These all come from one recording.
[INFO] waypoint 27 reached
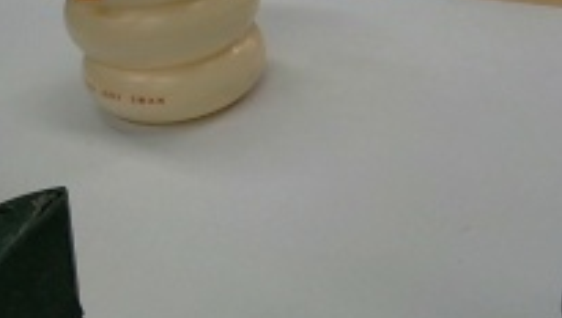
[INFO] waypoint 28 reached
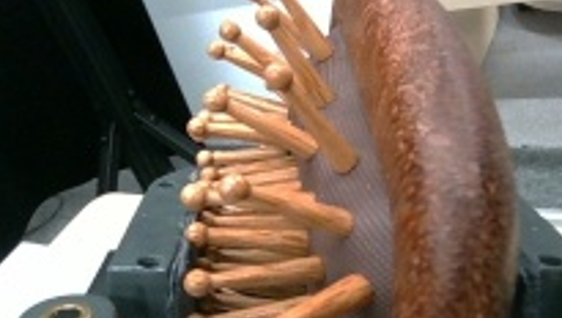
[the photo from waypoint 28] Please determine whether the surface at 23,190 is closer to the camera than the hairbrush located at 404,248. nope
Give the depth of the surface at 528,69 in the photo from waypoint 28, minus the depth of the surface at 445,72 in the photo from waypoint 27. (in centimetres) 130.1
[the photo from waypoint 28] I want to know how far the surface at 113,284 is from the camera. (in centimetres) 7.7
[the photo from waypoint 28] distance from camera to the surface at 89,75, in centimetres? 143.9
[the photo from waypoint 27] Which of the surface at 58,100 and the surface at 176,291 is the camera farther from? surface at 58,100
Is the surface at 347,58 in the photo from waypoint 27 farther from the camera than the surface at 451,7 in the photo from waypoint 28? nope
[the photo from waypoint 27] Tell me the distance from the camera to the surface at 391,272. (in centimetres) 22.1
